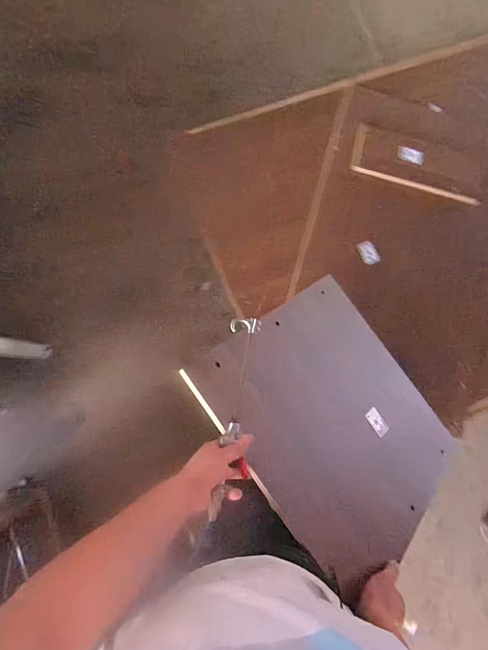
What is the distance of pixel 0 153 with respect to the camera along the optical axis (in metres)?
1.514

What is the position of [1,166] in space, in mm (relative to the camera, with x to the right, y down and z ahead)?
(-1005, -660, 1512)

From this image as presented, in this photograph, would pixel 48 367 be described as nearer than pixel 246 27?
Yes

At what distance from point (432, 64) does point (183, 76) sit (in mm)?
1328

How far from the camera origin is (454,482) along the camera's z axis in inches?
62.43

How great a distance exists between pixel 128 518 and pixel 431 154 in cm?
112.2

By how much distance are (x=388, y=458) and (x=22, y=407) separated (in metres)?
1.374

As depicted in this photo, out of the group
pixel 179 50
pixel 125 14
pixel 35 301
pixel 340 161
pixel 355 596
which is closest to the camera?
pixel 355 596

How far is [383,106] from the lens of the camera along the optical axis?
1.151 metres

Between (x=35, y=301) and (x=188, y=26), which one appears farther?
(x=188, y=26)

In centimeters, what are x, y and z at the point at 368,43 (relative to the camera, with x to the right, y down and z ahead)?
(56.5, -128.1, 166.0)

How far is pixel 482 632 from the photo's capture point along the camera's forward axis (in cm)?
146.7

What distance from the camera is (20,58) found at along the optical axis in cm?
147.4

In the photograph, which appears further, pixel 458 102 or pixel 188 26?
pixel 188 26

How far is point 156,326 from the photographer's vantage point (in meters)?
1.406

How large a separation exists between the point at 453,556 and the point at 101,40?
2.733 m

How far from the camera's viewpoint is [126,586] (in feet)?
1.485

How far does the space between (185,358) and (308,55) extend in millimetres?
1698

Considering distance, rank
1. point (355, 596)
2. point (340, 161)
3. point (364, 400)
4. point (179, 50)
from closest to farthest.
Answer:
point (355, 596), point (364, 400), point (340, 161), point (179, 50)

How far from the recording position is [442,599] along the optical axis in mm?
1541

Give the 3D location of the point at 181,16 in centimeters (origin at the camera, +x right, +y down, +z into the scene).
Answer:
(-30.7, -152.5, 179.6)

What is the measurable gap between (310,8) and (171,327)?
5.599 ft

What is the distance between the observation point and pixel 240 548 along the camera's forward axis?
597 mm
